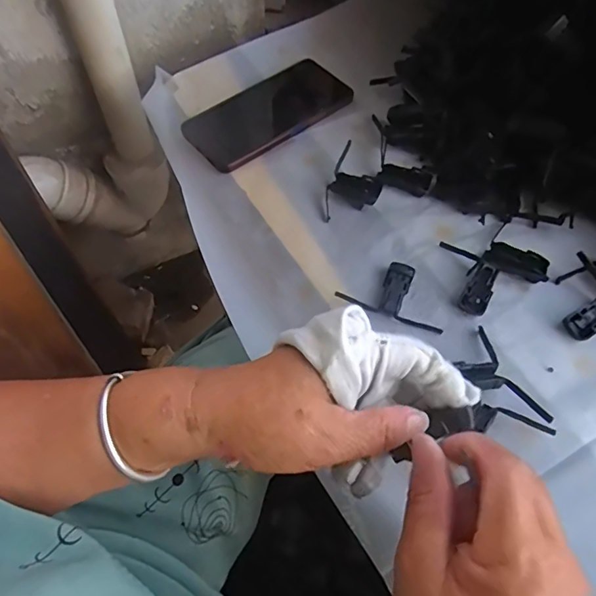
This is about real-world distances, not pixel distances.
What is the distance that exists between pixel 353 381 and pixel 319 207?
239mm

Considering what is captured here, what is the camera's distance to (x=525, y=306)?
389mm

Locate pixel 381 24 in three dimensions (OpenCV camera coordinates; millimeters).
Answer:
(96, -312, 573)

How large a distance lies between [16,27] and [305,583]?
623 mm

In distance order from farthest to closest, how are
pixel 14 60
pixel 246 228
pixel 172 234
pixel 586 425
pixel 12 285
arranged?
pixel 172 234 > pixel 12 285 > pixel 14 60 > pixel 246 228 > pixel 586 425

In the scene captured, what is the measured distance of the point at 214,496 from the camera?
0.40m

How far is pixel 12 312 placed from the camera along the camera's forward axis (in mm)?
627

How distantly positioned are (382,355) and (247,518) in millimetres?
254

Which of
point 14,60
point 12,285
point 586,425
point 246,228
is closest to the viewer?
point 586,425

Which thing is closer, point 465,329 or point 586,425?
point 586,425

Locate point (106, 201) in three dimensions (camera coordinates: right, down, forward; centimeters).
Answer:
(-25.9, -13.1, 67.6)

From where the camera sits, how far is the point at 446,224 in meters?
0.43

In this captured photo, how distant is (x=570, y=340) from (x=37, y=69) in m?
0.60

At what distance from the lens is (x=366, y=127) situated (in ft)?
1.63

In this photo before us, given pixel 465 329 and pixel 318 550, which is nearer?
pixel 465 329

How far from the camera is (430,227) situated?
425 millimetres

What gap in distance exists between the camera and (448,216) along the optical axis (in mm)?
434

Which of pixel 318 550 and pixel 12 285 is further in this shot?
pixel 12 285

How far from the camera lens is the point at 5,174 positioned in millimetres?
560

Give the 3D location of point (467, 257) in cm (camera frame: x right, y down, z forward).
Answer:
(13.7, -3.2, 40.4)

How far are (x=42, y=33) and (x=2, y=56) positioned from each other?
49 millimetres

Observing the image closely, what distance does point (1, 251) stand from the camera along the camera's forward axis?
57.9 centimetres

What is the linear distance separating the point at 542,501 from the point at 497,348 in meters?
0.18
